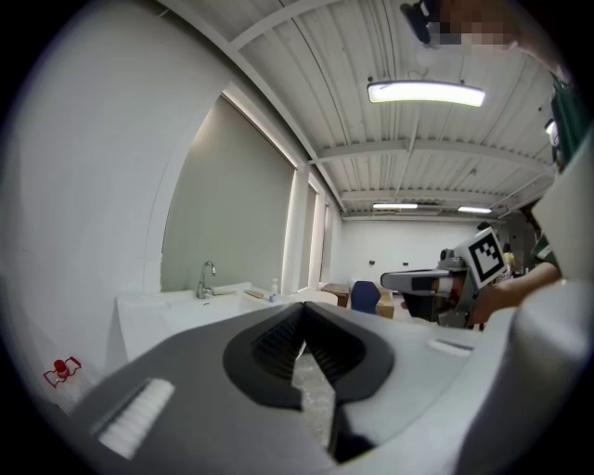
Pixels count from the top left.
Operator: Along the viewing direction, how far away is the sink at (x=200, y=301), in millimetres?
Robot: 725 millimetres.
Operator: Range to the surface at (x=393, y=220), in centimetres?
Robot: Around 401.3 centimetres.
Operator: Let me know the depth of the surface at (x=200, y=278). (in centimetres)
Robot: Approximately 92.4 centimetres.
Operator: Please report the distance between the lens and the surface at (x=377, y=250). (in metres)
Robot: Depth: 4.110 metres.
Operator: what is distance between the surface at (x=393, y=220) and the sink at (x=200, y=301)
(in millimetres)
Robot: Close to 5025 millimetres.
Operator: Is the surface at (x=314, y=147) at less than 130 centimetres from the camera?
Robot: no
